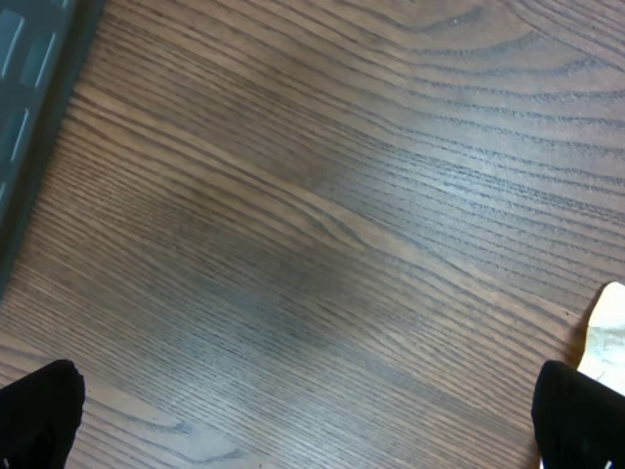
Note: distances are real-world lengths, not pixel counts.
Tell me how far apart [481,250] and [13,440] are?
218 millimetres

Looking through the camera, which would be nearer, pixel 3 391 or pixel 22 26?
pixel 3 391

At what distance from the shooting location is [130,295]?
24.8cm

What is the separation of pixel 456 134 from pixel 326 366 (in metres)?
0.148

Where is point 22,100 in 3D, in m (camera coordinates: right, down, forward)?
(-0.129, -0.059, 0.183)

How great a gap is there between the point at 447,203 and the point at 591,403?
0.534 feet

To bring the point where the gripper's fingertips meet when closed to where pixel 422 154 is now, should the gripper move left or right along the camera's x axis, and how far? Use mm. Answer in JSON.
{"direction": "right", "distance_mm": 62}

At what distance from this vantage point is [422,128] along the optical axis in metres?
0.225

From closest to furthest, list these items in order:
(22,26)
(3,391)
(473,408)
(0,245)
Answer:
(3,391) → (22,26) → (0,245) → (473,408)

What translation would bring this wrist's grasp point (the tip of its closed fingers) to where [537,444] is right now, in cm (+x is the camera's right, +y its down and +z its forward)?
(4.9, 0.9, -0.8)

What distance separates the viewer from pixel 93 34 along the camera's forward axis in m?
0.226

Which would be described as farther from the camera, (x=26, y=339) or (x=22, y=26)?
(x=26, y=339)

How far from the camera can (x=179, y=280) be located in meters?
0.245

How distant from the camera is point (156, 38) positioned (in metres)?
0.226

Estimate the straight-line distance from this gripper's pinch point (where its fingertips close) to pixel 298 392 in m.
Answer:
0.167

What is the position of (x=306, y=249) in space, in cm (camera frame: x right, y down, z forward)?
(-0.3, 0.8, 23.8)

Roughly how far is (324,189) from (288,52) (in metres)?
0.075

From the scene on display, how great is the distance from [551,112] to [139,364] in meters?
0.272

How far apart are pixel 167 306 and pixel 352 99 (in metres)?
0.158

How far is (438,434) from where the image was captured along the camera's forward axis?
0.819 feet

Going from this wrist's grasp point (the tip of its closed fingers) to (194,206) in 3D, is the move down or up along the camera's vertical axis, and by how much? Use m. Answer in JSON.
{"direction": "up", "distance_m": 0.050}

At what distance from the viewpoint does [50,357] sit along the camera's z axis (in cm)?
25.7

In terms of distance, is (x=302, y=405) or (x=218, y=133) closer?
(x=218, y=133)

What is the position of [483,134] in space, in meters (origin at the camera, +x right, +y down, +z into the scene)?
(0.090, -0.053, 0.224)

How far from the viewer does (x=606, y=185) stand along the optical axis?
224 mm

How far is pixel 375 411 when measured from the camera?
0.250 metres

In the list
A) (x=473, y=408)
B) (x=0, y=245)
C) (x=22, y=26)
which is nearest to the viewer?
(x=22, y=26)
